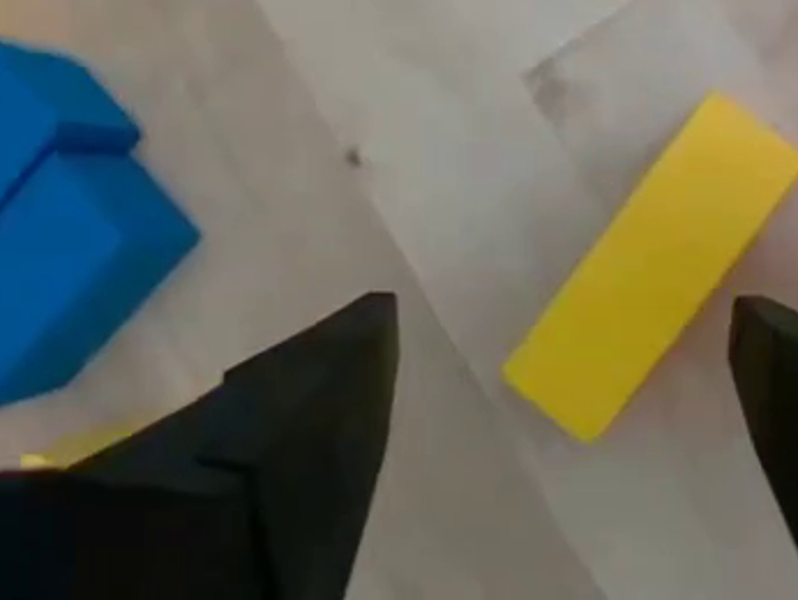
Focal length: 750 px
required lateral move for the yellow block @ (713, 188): right
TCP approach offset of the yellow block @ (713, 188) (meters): 0.045
